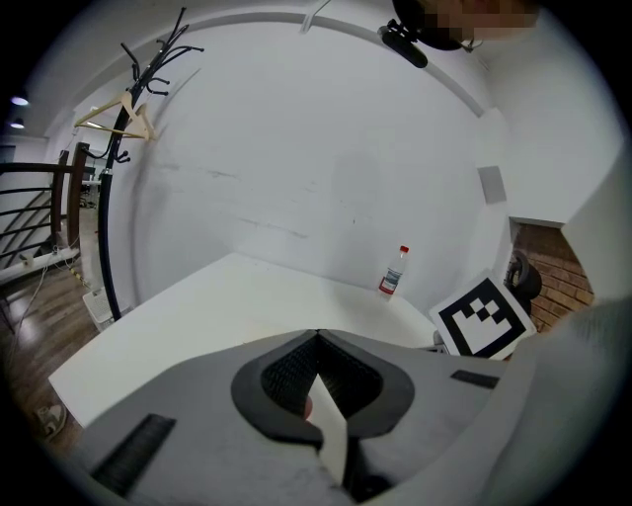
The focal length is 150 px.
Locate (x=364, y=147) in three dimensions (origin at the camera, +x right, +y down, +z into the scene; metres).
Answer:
(0.204, -0.441, 0.540)

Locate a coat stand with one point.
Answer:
(148, 69)

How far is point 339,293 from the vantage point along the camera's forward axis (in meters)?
0.53

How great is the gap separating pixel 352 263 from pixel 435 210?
51.7 centimetres

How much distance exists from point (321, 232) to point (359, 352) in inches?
21.38

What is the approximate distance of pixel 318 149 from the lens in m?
0.53

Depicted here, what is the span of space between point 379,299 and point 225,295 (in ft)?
1.80

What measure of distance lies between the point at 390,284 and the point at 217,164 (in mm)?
867

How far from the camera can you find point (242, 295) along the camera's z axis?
337 mm

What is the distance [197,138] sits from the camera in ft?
1.54

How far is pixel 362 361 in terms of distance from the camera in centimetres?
6.3

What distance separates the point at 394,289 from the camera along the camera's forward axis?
548 mm

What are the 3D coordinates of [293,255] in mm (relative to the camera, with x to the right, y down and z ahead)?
(-94, 16, 607)

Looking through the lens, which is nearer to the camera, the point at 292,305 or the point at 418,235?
the point at 292,305

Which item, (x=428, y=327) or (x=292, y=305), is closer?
(x=292, y=305)

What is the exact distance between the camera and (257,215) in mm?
566

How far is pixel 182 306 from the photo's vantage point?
0.21 metres

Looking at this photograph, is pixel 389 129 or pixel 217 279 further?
pixel 389 129
